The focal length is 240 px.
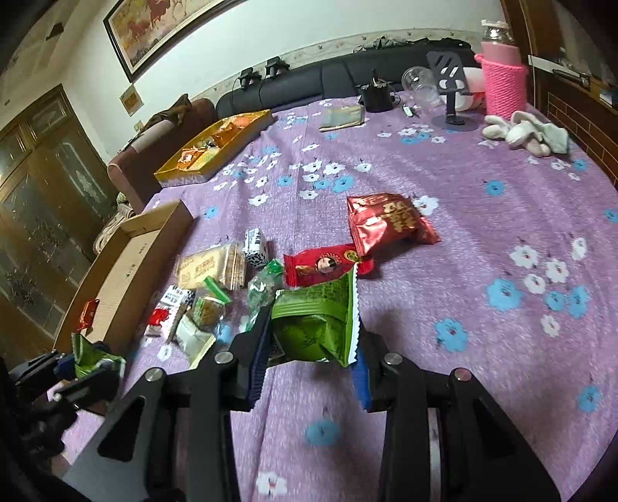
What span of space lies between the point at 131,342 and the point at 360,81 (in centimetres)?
145.2

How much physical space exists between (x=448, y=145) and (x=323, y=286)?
26.9 cm

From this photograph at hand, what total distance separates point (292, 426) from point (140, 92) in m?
2.70

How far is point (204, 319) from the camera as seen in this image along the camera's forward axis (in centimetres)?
16.8

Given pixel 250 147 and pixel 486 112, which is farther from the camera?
pixel 250 147

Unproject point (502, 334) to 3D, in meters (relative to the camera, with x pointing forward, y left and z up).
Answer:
(0.101, -0.118, -0.048)

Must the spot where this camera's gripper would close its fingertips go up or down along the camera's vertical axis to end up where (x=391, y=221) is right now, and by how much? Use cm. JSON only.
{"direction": "up", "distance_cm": 6.0}

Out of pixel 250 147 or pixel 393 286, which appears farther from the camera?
pixel 250 147

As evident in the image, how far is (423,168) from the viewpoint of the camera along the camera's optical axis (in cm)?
22.7

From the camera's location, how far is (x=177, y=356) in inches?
6.72

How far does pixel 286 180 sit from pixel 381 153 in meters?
0.13

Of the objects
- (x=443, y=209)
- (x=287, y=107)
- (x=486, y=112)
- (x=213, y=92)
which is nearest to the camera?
(x=443, y=209)

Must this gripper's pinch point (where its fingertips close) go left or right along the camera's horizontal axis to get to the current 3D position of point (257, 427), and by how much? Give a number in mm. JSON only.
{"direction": "left", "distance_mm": 32}

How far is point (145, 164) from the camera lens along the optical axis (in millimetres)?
1101

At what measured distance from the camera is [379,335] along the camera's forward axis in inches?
3.70

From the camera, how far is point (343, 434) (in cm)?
10.1

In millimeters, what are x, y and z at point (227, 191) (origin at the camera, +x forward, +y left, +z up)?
(332, 118, 94)

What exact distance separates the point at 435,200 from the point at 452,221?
0.098 ft

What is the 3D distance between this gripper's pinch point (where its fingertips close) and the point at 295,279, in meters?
0.05

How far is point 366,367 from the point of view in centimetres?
7.4

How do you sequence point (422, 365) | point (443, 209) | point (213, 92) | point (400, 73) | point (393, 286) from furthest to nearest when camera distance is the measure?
1. point (213, 92)
2. point (400, 73)
3. point (443, 209)
4. point (393, 286)
5. point (422, 365)

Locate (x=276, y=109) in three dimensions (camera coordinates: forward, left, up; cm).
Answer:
(128.4, 18.8, 91.0)

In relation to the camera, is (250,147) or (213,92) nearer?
(250,147)

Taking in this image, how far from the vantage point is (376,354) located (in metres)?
0.08

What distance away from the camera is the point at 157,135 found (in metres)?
1.13

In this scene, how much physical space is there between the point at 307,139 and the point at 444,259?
312 millimetres

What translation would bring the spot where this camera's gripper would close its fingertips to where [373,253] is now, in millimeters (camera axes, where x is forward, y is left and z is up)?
(35, -46, 38)
